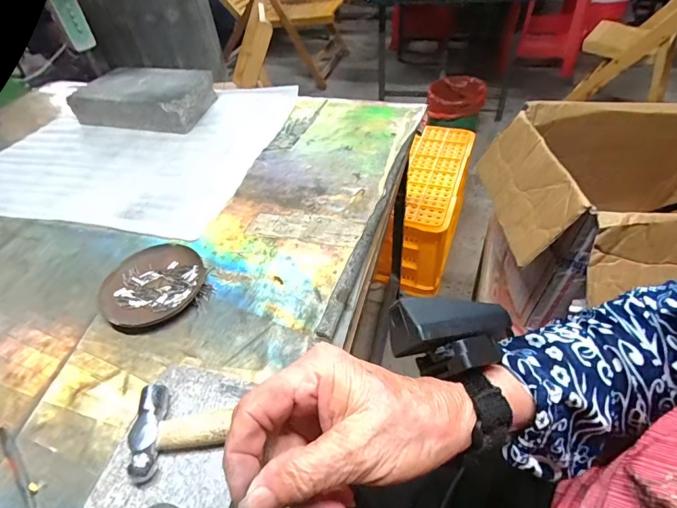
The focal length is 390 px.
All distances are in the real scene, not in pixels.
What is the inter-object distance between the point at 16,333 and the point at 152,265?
0.15 metres

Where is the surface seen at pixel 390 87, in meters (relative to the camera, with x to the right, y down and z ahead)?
(0.236, -0.754, 1.758)

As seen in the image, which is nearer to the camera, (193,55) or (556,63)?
(193,55)

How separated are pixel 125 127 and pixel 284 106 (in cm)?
31.1

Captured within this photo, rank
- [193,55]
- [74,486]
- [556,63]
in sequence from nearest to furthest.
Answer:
[74,486], [193,55], [556,63]

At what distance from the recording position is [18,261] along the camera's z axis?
503mm

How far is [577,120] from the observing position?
56.2 cm

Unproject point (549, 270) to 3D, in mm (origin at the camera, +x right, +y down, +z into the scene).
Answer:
(268, 21, 491)

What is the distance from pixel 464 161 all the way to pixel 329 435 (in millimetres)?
1081

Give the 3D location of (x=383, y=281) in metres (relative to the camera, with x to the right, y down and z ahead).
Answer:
(0.128, 0.080, 1.109)

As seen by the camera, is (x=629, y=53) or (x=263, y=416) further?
(x=629, y=53)

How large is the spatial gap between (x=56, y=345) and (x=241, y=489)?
0.34m

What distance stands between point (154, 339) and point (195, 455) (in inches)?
6.82

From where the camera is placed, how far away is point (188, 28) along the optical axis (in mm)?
1558

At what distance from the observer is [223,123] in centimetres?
72.0

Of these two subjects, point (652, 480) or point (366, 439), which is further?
point (652, 480)

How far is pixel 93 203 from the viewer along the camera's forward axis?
1.898 ft

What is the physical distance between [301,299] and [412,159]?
0.83 meters

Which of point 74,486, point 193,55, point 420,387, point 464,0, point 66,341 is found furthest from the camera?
point 193,55

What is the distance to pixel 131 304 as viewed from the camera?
43.3 cm

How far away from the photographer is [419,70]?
2.37 metres

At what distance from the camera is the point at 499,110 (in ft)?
5.97

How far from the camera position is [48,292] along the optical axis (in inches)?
18.18
